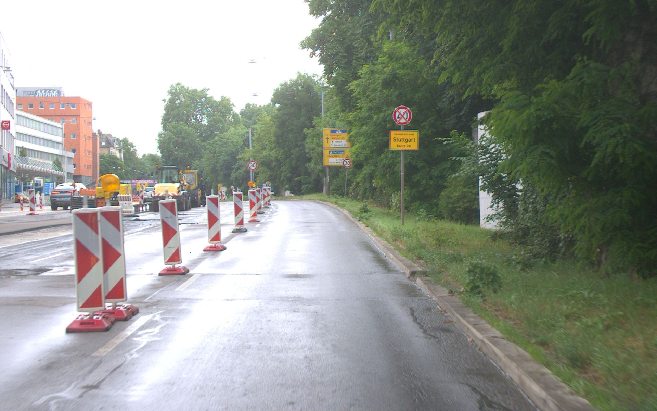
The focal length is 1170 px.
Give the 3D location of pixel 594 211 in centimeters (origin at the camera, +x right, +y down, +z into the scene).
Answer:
(370, 14, 1620)

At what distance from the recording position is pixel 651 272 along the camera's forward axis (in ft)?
52.5

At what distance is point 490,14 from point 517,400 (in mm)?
13830

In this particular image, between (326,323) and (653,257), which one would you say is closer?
(326,323)

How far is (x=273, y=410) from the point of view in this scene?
26.2ft

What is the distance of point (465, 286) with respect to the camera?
16.3m

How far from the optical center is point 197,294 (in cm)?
1599

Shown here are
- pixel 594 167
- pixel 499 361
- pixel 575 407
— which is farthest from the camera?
pixel 594 167

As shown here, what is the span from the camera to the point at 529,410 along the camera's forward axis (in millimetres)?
8039

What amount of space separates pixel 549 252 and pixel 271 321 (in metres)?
9.79

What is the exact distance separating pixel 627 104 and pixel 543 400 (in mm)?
7391

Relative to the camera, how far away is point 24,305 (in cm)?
1463

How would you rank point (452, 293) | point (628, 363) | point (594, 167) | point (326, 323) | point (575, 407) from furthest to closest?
1. point (594, 167)
2. point (452, 293)
3. point (326, 323)
4. point (628, 363)
5. point (575, 407)

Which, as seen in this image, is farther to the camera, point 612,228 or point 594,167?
point 594,167

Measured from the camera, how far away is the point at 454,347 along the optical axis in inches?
439

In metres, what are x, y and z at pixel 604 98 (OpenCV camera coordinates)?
(3.64, -1.34, 15.36)

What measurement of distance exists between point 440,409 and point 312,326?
459 cm

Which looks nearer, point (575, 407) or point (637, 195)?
point (575, 407)

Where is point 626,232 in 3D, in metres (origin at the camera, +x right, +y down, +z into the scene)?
(4.25, 0.44, 16.64)

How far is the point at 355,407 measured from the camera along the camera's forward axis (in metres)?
8.25

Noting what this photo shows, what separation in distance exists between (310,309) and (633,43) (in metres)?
6.75

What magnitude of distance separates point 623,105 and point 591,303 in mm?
3938

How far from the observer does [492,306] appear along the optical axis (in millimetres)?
13627
